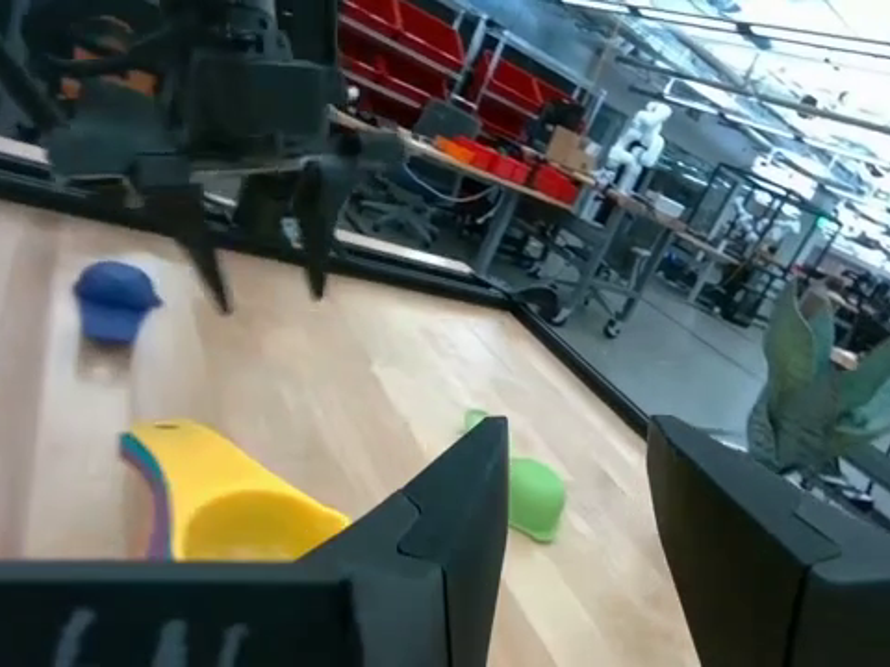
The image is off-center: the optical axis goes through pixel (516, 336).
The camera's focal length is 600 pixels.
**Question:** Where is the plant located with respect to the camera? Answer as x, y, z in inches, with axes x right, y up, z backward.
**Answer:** (9.9, -1.1, -17.9)

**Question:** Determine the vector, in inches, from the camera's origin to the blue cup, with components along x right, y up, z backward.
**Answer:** (-11.7, 1.1, -17.3)

